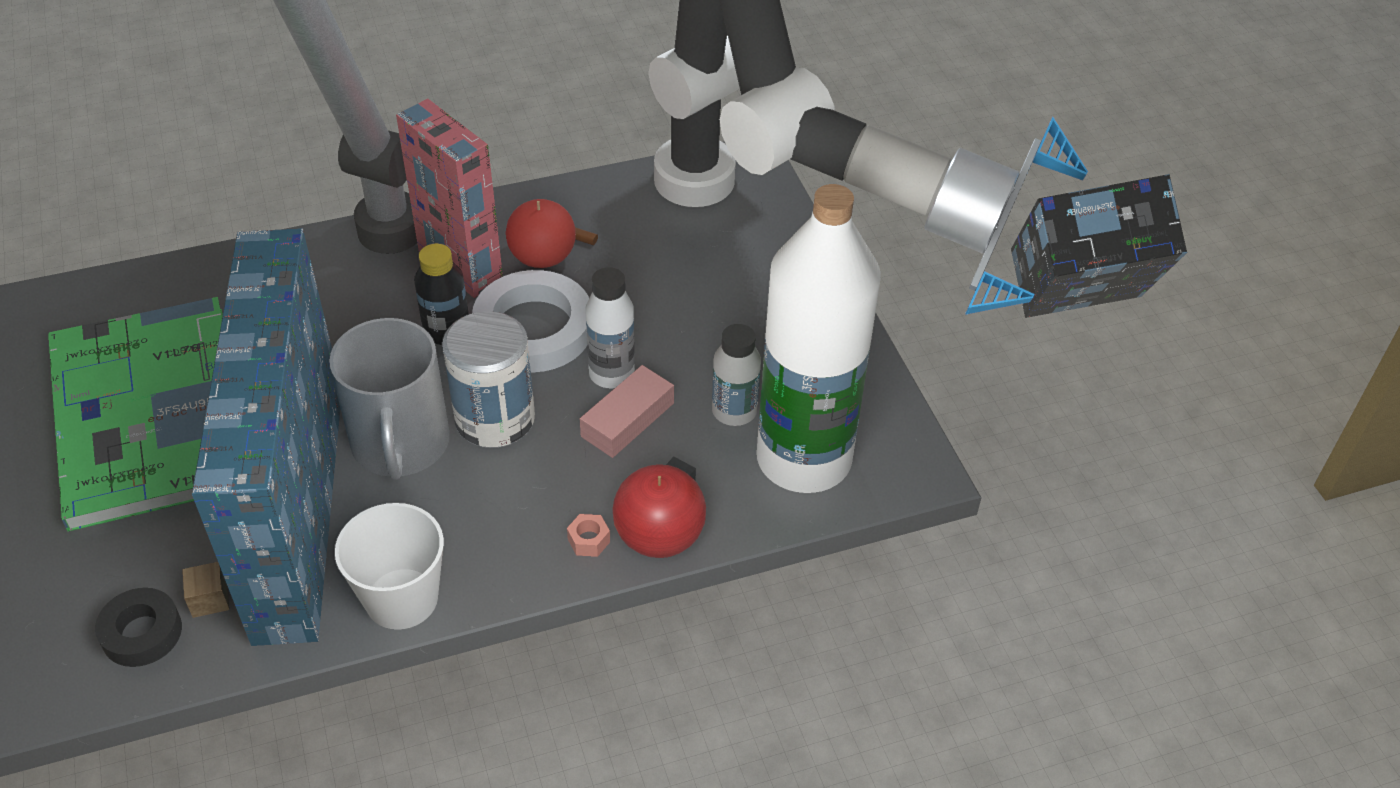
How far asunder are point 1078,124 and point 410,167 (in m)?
1.69

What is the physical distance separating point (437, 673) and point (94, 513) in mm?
763

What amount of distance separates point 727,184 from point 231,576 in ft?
2.25

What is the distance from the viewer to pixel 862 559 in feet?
6.92

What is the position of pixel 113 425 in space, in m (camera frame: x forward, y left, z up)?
(1.341, 0.531, -0.029)

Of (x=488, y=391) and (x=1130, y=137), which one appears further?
(x=1130, y=137)

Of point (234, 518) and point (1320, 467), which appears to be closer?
point (234, 518)

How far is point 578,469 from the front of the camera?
1341mm

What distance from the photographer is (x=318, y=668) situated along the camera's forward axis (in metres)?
1.20

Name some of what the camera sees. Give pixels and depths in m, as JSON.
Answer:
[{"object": "book", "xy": [131, 410], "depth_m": 1.353}, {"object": "box", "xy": [451, 191], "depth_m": 1.390}]

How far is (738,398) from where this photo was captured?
1350 mm

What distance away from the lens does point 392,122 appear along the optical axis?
2.74 meters

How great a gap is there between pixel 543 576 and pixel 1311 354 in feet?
5.27

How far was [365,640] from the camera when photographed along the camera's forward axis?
121.9 cm

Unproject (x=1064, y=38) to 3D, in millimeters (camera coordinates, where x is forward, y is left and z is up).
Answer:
(2954, -727, 709)

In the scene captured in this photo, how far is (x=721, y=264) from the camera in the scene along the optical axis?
1522 millimetres

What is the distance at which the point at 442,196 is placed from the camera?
141.1cm
